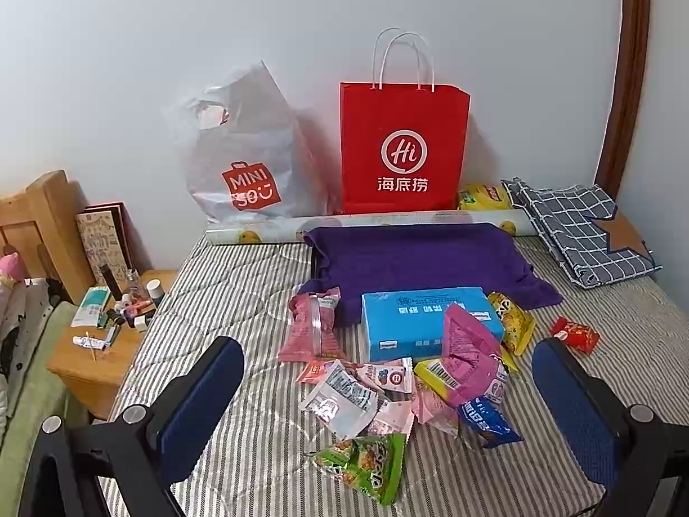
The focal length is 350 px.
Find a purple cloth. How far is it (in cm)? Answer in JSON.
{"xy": [361, 259], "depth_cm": 57.4}
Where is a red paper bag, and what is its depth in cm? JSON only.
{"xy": [402, 133], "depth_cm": 60.2}
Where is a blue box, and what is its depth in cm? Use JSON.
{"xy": [402, 323], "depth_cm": 37.0}
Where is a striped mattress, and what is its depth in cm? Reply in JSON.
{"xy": [255, 499], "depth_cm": 23.0}
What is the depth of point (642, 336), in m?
0.418
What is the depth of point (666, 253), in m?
0.605
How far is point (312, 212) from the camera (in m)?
0.639
